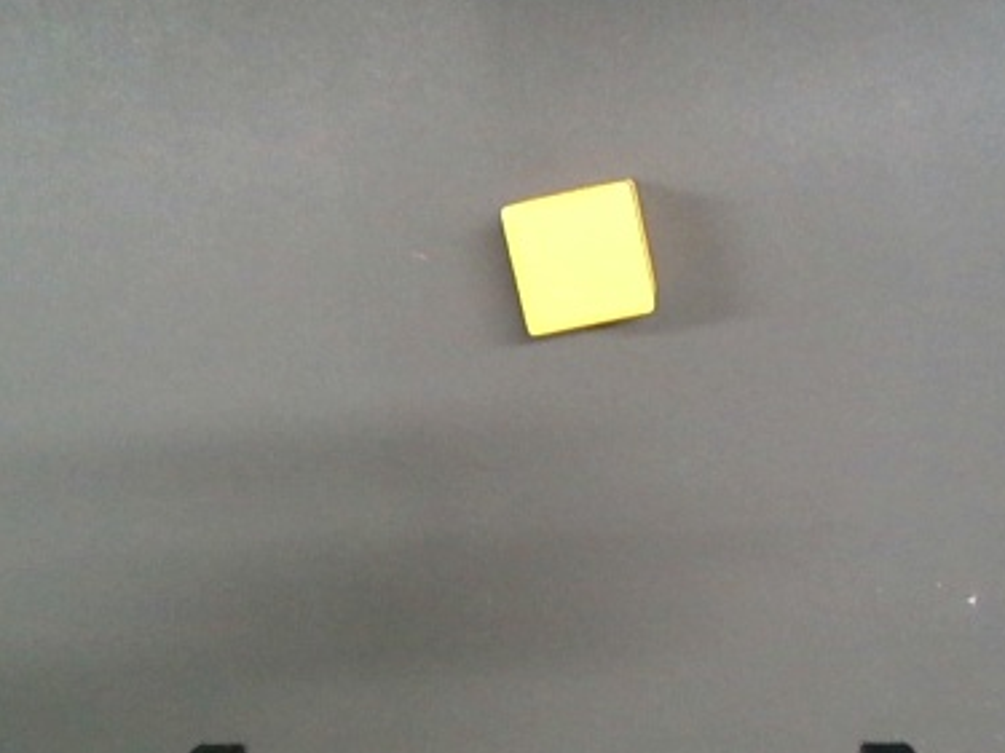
How much jaw opening does the block require in m?
0.050 m wide.
